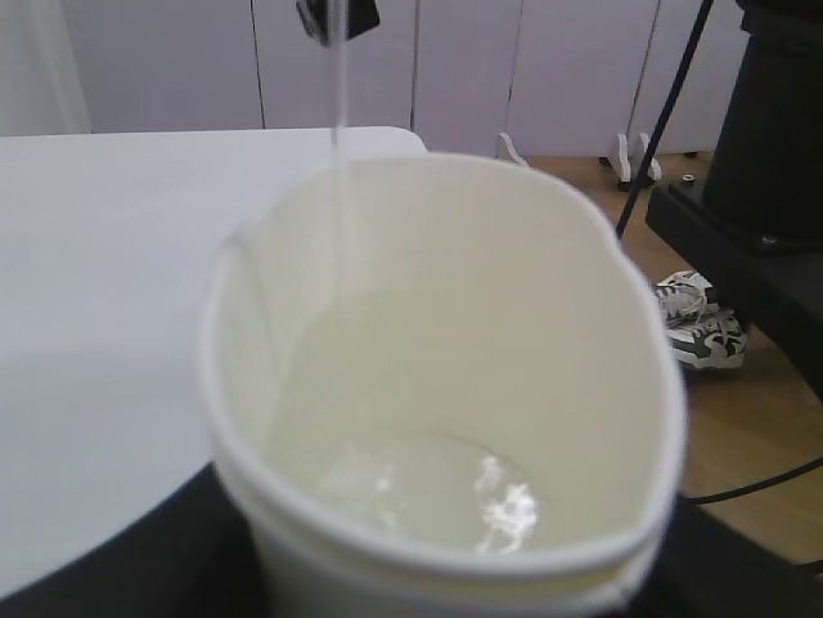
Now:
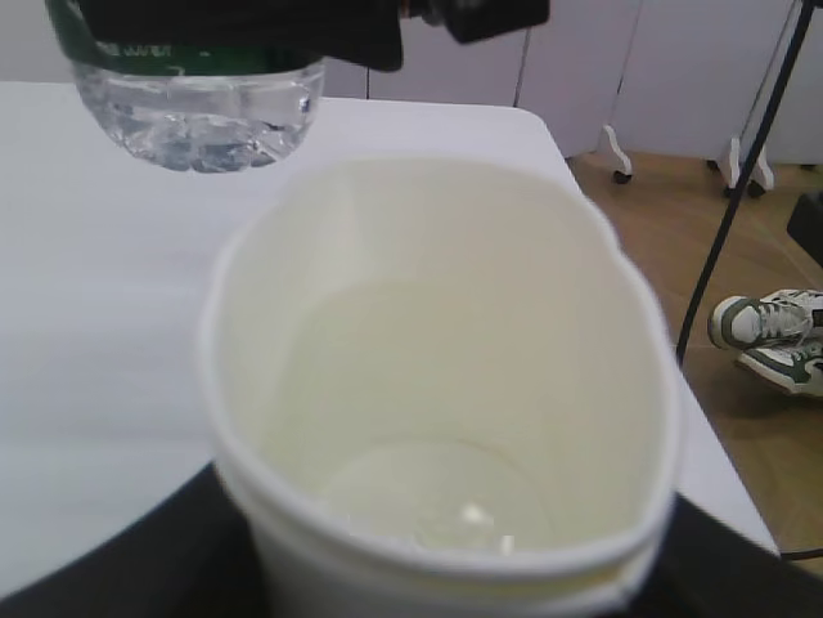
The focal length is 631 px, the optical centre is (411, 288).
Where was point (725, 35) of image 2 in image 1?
[600, 39]
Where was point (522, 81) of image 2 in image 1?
[416, 94]
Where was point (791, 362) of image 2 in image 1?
[692, 339]
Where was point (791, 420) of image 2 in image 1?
[699, 393]
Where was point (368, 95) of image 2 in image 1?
[264, 125]
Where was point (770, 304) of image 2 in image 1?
[667, 287]
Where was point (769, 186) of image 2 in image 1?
[657, 176]
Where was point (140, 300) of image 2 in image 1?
[2, 365]
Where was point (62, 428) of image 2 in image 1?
out of view
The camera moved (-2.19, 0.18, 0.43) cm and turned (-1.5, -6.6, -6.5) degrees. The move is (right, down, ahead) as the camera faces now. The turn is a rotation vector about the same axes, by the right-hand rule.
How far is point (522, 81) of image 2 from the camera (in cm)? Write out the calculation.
Same point in image 1: (416, 94)
Lens distortion: small
With the camera's turn undone = (416, 94) rotated by (1.5, 6.6, 6.5) degrees = (513, 80)
Disparity in x = 513 − 522 = -9 px, too small to triangulate
Depth by eye ≈ 175.4 cm
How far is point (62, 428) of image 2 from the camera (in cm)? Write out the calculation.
Same point in image 1: out of view, so can't triangulate
Depth by eye ≈ 23.1 cm
